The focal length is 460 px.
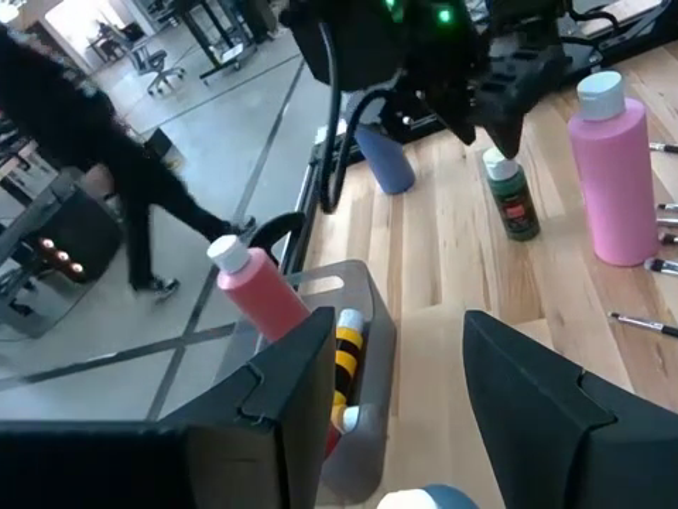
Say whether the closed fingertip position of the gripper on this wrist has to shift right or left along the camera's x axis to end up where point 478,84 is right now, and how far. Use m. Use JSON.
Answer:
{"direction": "right", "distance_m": 0.078}

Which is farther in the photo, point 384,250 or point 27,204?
point 27,204

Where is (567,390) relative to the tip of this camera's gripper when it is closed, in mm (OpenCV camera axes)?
(18, 0, -43)

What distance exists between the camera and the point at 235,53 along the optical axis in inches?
228.41

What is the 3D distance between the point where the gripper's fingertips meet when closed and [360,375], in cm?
32.7

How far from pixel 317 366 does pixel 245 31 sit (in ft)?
21.441

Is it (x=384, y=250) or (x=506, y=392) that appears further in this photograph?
(x=384, y=250)

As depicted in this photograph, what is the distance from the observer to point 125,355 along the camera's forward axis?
2371 millimetres

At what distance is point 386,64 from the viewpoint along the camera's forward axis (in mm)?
263

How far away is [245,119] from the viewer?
4.157 meters

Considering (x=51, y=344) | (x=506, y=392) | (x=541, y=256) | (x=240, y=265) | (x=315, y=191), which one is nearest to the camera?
(x=506, y=392)

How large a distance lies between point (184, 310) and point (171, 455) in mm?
2511

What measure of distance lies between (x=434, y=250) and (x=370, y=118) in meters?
0.224

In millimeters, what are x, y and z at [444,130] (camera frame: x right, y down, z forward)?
(158, -184, 677)

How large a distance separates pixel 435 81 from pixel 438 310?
0.716 feet

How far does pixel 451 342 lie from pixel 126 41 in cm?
664.1

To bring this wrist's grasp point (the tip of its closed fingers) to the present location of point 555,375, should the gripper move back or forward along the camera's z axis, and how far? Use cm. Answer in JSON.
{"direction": "back", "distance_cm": 3.8}

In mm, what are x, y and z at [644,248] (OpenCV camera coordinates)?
(251, -5, 361)

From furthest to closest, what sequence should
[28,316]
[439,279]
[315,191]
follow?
[28,316] → [315,191] → [439,279]

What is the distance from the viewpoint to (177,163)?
13.812 feet

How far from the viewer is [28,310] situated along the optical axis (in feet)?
10.858

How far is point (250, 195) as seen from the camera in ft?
9.887

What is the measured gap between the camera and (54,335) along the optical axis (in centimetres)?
294.6

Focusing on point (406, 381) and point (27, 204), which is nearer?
point (406, 381)

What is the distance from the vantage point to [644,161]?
1.030ft

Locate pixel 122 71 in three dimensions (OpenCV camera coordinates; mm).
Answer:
(-2678, -2268, 5775)

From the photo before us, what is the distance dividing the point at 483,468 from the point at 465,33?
309mm
